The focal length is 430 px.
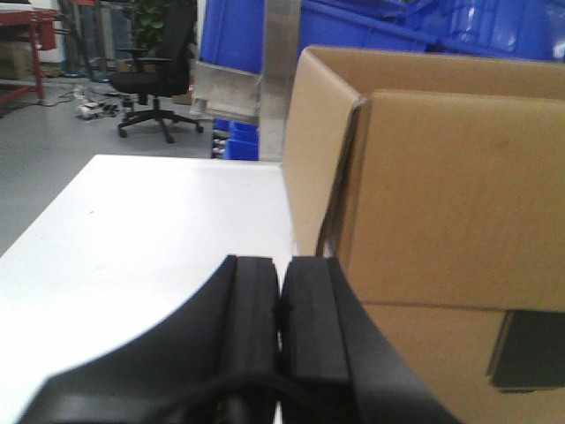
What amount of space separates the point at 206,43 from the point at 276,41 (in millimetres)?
223

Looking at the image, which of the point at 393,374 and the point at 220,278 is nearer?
the point at 393,374

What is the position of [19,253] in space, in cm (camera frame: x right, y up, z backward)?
(-30.1, -7.2, -52.4)

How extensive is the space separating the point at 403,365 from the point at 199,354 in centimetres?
3.5

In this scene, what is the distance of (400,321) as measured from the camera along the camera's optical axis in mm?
287

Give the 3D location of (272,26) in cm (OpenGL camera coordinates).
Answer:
(0.0, 25.9, -68.5)

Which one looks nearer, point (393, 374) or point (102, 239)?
point (393, 374)

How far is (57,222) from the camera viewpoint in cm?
59.4

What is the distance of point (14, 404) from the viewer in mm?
345

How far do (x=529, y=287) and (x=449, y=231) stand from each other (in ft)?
0.229

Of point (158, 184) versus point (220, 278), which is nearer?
point (220, 278)

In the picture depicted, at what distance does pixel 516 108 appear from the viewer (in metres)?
0.235

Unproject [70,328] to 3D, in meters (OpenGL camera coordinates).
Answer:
(-0.194, -0.130, -0.422)

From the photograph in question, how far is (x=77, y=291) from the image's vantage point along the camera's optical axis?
469mm

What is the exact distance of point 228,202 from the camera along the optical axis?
69.4cm

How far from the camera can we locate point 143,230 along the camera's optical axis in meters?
0.591

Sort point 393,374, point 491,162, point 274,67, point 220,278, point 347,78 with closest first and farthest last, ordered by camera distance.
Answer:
point 393,374 < point 220,278 < point 491,162 < point 347,78 < point 274,67

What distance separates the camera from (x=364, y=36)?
0.871 m

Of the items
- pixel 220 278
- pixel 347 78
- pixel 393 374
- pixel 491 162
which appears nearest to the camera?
pixel 393 374

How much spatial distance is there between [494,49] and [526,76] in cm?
51.7

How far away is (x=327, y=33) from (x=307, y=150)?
1.864 feet

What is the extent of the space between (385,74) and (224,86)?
45.5 centimetres

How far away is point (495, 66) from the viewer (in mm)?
491
